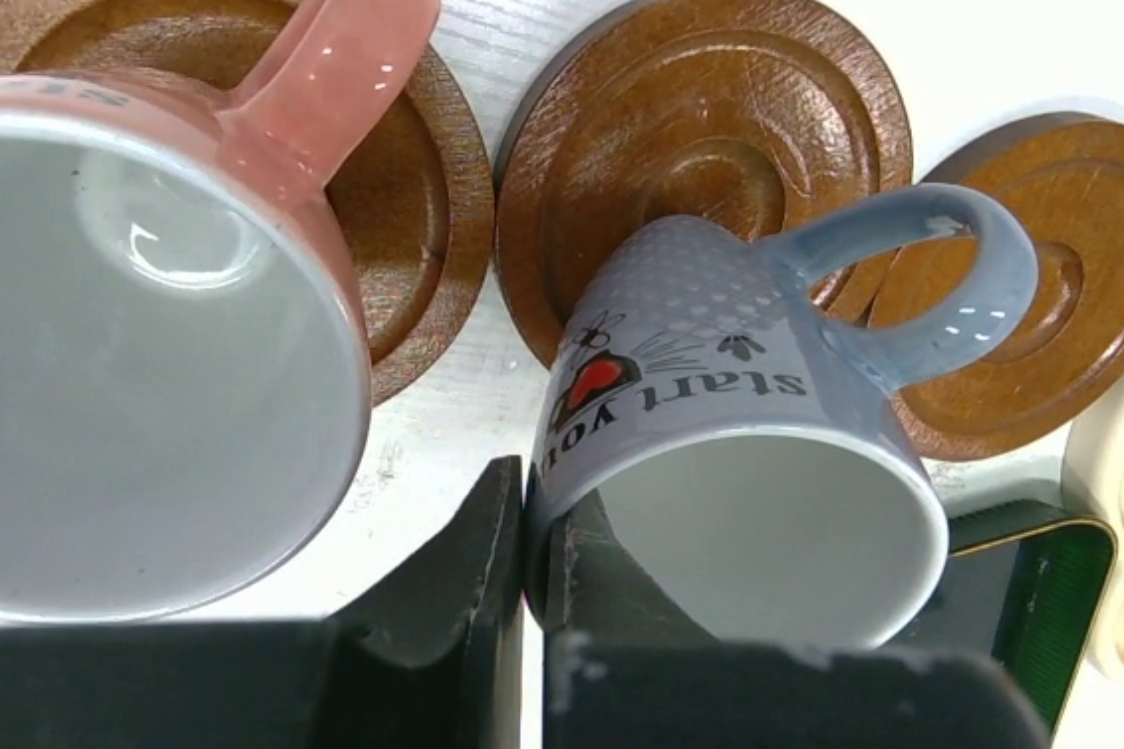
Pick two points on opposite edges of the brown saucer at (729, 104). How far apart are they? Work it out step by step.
Actual size ~ 9.5 cm
Opposite edges: (500, 228), (867, 44)
Apparent size = sqrt((867 - 500)**2 + (228 - 44)**2) = 411 px
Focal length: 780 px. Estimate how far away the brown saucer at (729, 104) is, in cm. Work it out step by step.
Distance from the camera = focal length * actual size / apparent size = 780 * 9.5 / 411 = 18.0 cm
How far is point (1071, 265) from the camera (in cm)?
23.1
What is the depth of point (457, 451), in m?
0.221
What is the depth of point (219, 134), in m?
0.090
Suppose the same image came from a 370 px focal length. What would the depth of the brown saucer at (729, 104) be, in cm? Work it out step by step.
Distance from the camera = focal length * actual size / apparent size = 370 * 9.5 / 411 = 8.6 cm
